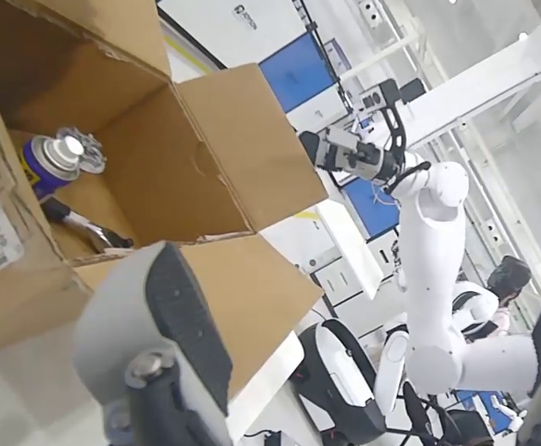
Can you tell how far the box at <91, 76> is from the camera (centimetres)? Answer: roughly 47.1 centimetres
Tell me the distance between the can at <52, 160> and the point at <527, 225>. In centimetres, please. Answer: roughly 620.3 centimetres
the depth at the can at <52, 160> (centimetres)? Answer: roughly 37.4 centimetres
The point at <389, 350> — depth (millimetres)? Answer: roughly 2022 millimetres
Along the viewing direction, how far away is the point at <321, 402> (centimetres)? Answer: roughly 194.2 centimetres
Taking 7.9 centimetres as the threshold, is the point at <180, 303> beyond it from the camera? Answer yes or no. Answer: yes
